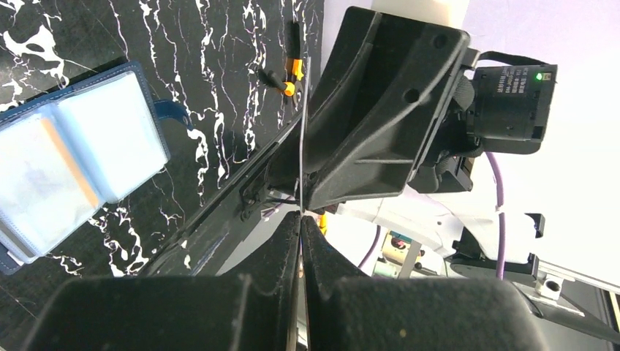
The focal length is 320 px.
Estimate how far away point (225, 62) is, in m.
0.379
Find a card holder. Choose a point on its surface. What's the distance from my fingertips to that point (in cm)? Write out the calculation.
Where the fingertips would meet: pixel (299, 216), depth ≈ 14.9 cm
Card holder: pixel (80, 161), depth ≈ 24.2 cm
Forward = object depth − fingertip depth = 24.2 − 14.9 = 9.3 cm
Right of the fingertips ≈ -17.0 cm
Down from the fingertips ≈ -3.1 cm
Total distance = √(forward² + right² + down²) = √(9.3² + (-17.0)² + (-3.1)²) = 19.6 cm
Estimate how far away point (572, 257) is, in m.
0.675
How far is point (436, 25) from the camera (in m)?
0.162
